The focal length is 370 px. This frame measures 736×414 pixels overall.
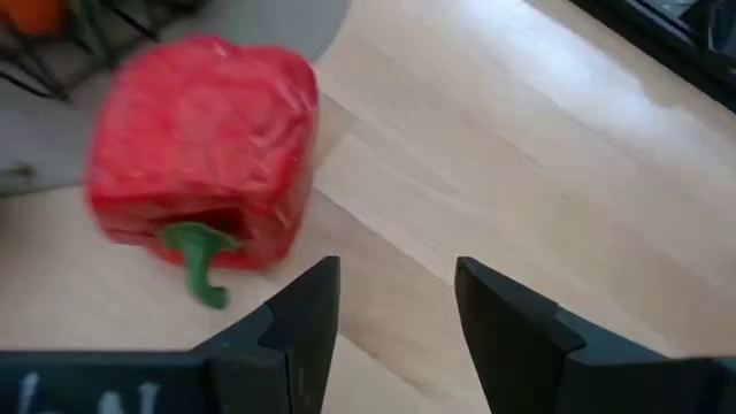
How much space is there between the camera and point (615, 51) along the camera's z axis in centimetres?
25.8

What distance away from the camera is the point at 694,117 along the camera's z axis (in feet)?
0.821

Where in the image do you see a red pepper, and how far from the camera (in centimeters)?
(207, 150), 10.3 centimeters

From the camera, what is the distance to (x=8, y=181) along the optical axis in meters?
0.149

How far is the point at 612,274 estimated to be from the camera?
0.194 meters

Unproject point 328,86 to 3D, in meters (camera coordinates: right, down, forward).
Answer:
(-0.021, -0.065, 0.200)

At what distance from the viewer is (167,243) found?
0.117m

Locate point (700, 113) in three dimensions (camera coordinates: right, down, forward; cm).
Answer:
(22.9, -6.5, 25.4)

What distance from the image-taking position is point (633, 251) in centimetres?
20.2

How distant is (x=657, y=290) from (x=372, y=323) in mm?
157

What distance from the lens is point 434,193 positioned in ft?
0.622

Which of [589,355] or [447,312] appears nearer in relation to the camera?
[589,355]

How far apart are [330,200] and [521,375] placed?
0.398 feet

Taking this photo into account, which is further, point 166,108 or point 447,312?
point 447,312

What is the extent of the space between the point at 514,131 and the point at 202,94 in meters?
0.171

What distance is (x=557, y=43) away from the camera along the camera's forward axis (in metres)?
0.249

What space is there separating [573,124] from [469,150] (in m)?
0.075

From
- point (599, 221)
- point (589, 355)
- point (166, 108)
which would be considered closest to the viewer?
point (589, 355)
